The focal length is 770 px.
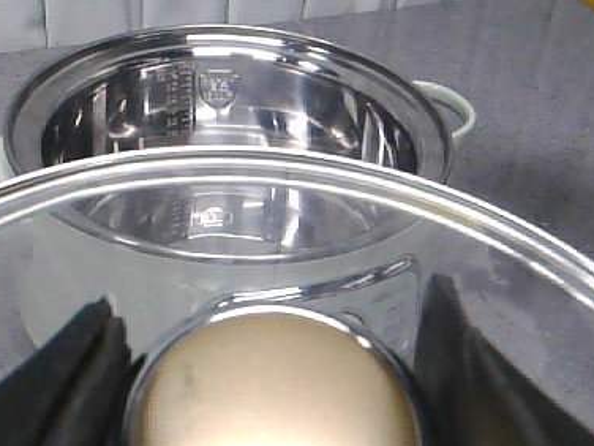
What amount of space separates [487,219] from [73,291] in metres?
0.207

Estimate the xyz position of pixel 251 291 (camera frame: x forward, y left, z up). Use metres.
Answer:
(0.294, 0.017, -0.026)

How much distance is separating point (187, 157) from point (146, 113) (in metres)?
0.315

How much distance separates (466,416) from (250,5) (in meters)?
0.784

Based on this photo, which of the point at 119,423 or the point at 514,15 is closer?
the point at 119,423

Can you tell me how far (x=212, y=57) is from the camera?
50.1 centimetres

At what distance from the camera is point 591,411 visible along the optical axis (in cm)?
45.2

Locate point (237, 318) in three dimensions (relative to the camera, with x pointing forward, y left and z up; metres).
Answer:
(0.111, 0.008, -0.014)

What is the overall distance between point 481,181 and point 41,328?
0.386 meters

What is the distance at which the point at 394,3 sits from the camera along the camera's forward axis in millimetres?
927

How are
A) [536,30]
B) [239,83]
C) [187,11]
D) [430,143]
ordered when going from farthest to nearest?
[536,30]
[187,11]
[239,83]
[430,143]

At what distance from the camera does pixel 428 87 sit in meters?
0.491

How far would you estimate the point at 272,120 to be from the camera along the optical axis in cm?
51.9

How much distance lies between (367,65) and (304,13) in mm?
416

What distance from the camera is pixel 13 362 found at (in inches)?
16.86

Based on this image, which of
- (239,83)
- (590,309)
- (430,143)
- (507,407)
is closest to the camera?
(507,407)

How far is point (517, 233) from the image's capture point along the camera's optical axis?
0.622ft

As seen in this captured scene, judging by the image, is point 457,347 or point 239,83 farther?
point 239,83

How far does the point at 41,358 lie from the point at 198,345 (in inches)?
0.82

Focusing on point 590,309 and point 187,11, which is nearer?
point 590,309

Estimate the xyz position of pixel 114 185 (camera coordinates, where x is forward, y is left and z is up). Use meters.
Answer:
(0.188, 0.045, 0.009)

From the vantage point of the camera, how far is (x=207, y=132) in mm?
522

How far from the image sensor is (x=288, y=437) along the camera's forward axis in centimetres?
9.8
